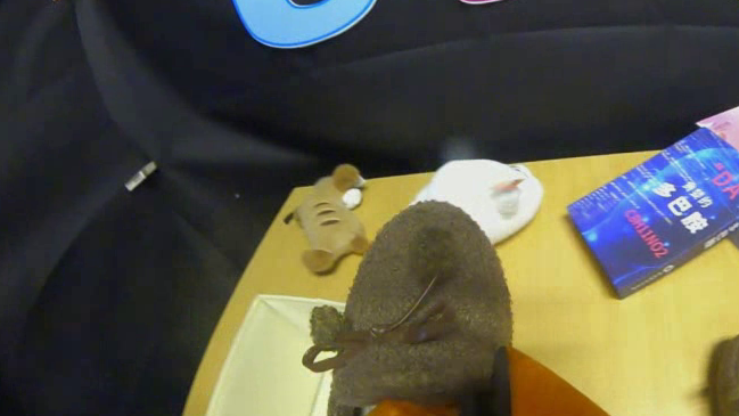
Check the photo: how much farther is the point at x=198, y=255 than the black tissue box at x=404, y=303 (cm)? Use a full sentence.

I don't see the black tissue box anywhere in the frame.

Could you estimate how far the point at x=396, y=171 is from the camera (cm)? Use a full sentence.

Measured from the camera, the point at x=396, y=171 is 84.5 cm away.

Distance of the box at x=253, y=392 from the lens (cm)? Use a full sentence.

Seen from the camera, the box at x=253, y=392 lies at a depth of 36.6 cm.

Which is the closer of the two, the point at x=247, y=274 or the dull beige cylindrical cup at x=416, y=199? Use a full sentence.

I can't tell, because I don't see any dull beige cylindrical cup.

